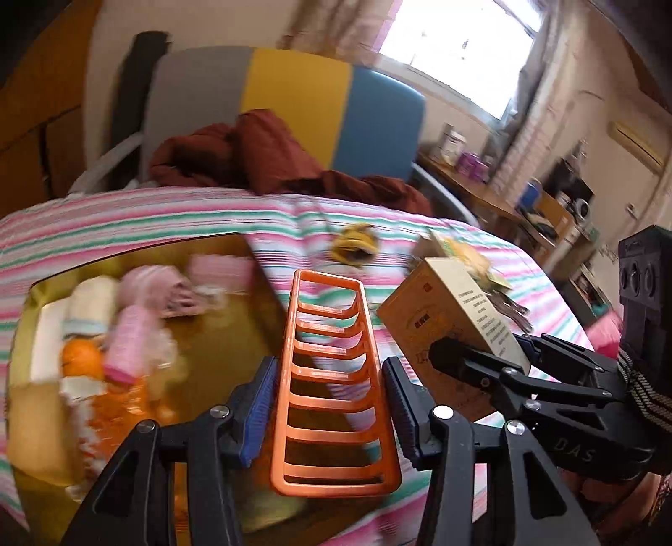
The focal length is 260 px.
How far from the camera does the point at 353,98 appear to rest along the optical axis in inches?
30.17

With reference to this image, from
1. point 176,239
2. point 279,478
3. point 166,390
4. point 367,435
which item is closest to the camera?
point 279,478

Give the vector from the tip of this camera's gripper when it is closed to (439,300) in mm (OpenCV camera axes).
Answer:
(65, -30, 11)

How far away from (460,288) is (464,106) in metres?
1.64

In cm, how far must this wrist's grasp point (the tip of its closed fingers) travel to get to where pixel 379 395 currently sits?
3.2

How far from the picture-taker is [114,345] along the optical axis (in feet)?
0.50

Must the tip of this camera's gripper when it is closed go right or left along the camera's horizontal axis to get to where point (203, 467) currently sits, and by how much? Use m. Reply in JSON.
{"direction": "left", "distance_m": 0.034}

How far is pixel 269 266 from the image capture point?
0.31 meters

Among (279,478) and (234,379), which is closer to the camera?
(279,478)

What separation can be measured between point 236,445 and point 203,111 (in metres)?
0.99

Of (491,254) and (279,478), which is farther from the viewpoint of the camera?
(491,254)

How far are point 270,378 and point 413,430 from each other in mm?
64

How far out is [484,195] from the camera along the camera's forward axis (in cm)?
103.1

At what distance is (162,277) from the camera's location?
20.0 cm

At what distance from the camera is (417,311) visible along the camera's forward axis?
15.4 centimetres

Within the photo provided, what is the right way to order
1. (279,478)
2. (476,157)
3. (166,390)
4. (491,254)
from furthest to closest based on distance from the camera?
(476,157)
(491,254)
(166,390)
(279,478)

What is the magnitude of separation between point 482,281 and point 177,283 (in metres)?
0.42

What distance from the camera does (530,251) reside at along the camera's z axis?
1.62m

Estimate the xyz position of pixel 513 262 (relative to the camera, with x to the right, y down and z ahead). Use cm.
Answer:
(53.1, -9.0, 60.4)

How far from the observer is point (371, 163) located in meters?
0.94

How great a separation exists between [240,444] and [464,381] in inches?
4.38

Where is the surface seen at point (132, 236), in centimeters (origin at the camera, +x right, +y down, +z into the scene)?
(-27.9, -8.0, 27.9)

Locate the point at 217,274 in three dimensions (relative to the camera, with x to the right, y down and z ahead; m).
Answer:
(-0.109, -0.018, 0.232)

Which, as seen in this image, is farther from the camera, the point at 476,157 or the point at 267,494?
the point at 476,157

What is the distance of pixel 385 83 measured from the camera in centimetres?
75.7

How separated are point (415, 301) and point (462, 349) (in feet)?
0.14

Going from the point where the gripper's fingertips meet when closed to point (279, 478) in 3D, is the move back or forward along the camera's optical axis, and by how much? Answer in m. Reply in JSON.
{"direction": "back", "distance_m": 0.057}
